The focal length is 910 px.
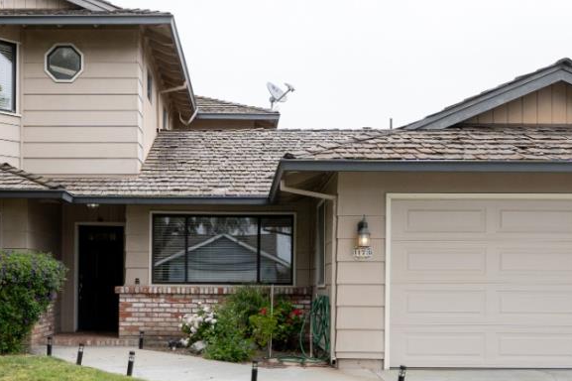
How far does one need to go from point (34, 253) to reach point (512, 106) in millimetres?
7194

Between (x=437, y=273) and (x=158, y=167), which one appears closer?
(x=437, y=273)

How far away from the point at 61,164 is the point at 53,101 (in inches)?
40.9

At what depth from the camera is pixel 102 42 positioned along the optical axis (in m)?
14.9

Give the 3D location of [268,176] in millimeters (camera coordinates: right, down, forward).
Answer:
(-286, -248, 14799)

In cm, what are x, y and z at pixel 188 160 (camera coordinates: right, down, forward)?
(-172, -55, 1616)

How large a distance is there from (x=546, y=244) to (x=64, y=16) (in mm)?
8092

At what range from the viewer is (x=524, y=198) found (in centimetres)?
1133

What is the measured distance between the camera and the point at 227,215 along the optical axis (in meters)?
14.8

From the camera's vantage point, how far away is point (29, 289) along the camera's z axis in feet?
42.0

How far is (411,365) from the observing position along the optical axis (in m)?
11.3

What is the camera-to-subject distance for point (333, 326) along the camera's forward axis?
1157 cm

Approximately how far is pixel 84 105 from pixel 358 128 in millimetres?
5692

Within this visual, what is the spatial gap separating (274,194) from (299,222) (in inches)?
76.2

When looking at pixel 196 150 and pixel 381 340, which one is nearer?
pixel 381 340

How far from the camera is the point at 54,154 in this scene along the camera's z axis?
15.0m

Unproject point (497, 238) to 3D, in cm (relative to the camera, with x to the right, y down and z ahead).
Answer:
(261, 58, 1132)

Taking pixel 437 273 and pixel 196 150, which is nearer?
pixel 437 273

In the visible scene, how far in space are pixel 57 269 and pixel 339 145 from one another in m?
4.62

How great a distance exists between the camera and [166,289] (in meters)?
14.3

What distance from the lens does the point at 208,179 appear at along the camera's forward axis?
48.6ft
